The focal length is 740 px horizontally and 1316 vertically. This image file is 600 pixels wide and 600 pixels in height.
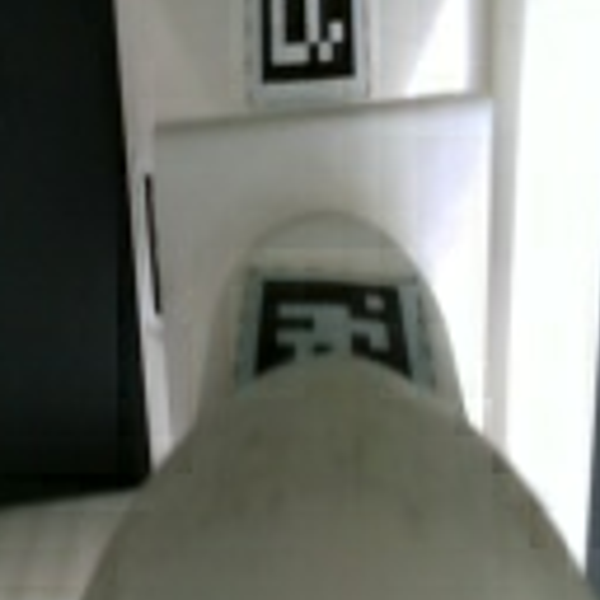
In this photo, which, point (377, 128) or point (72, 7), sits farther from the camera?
point (72, 7)

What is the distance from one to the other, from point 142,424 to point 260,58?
0.071 meters

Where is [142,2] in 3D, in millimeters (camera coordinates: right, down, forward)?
(-35, -37, 162)

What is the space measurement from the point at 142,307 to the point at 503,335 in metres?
0.086

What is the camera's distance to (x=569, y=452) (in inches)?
6.86

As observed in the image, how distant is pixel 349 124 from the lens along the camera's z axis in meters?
0.121

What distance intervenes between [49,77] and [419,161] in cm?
9.9

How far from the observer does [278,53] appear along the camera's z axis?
0.521 feet

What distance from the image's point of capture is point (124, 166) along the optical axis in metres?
0.184

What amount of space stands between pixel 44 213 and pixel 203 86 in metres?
0.052

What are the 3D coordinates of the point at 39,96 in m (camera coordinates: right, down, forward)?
(-0.063, -0.028, 0.179)

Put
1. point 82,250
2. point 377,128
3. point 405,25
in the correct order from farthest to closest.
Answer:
point 82,250 → point 405,25 → point 377,128

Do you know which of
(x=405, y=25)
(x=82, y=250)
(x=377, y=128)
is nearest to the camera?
(x=377, y=128)

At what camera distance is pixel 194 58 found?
0.160 meters

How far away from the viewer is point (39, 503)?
0.201 metres

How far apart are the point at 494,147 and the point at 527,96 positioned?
15mm

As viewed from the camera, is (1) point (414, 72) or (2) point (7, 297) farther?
(2) point (7, 297)

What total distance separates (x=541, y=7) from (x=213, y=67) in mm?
68

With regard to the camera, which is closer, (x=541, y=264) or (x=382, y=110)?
(x=382, y=110)

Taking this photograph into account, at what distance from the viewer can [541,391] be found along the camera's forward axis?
170 millimetres

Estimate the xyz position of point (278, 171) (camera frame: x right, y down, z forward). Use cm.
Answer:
(-0.3, -1.2, 12.2)

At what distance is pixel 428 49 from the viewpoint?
16.4cm

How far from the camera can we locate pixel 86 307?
191 mm
